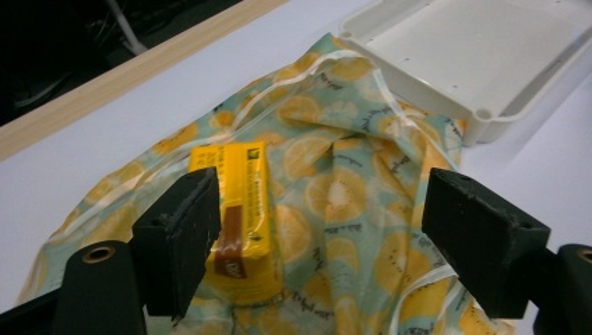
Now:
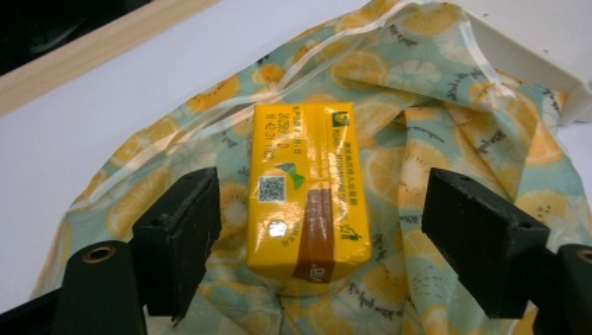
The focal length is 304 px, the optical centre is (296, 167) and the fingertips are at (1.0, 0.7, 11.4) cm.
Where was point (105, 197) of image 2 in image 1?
[78, 230]
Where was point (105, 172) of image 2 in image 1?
[79, 210]
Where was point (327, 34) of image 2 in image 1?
[266, 85]
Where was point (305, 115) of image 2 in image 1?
[227, 152]
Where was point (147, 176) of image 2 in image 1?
[115, 211]
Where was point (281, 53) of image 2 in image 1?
[231, 102]
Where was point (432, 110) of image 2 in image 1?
[355, 141]
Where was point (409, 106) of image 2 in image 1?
[339, 139]
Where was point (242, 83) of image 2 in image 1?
[200, 128]
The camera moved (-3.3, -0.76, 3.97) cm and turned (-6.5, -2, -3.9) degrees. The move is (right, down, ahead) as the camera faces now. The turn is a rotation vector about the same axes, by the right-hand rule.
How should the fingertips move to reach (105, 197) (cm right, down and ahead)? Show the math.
In image 1: (78, 230)
Lens distortion: small
Corrected for the turn = (78, 230) rotated by (6.5, 2, 3.9) degrees = (94, 180)
Disparity in y = 180 - 197 = -17 px
Pixels from centre = 180 - 167 = 13 px
Depth = (focal length * move down - pixels from centre * move ahead) / disparity = (304 * (-0.76) - 13 * 3.97) / (-17) = (-231.04 - 51.61) / (-17) = -282.65 / (-17) = 16.6 cm
Right of the camera = (x - centre x) * depth / focal length = (105 - 296) * 16.6 / 304 = -10.4 cm
Down from the camera = (y - centre y) * depth / focal length = (197 - 167) * 16.6 / 304 = 1.6 cm
From the fingertips = (right, down, depth) - fingertips = (-10.4, 1.6, 16.6) - (1.0, 0.7, 11.4) = (-11.4, 0.9, 5.2) cm
Between the fingers? no
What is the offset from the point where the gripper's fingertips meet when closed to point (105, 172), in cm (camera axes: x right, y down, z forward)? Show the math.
In image 1: (79, 210)
Lens distortion: small
Corrected for the turn = (79, 210) rotated by (6.5, 2, 3.9) degrees = (95, 161)
Disparity in y = 161 - 172 = -11 px
Pixels from centre = 161 - 167 = -6 px
Depth = (focal length * move down - pixels from centre * move ahead) / disparity = (304 * (-0.76) - (-6) * 3.97) / (-11) = (-231.04 - (-23.82)) / (-11) = -207.22 / (-11) = 18.8 cm
Right of the camera = (x - centre x) * depth / focal length = (105 - 296) * 18.8 / 304 = -11.8 cm
Down from the camera = (y - centre y) * depth / focal length = (172 - 167) * 18.8 / 304 = 0.3 cm
From the fingertips = (right, down, depth) - fingertips = (-11.8, 0.3, 18.8) - (1.0, 0.7, 11.4) = (-12.8, -0.4, 7.4) cm
Between the fingers? no
